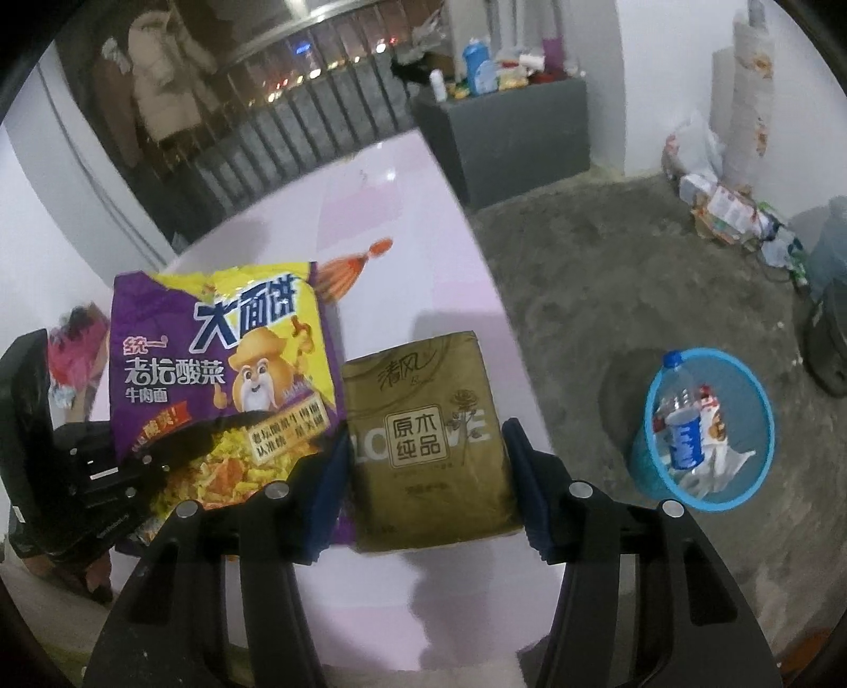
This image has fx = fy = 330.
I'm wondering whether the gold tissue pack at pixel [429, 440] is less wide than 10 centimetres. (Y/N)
Y.
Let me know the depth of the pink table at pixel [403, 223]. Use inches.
10.7 inches.
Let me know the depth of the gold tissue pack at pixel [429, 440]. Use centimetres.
10.1 centimetres.
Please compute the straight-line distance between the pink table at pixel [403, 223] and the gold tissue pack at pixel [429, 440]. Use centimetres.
22.4 centimetres.
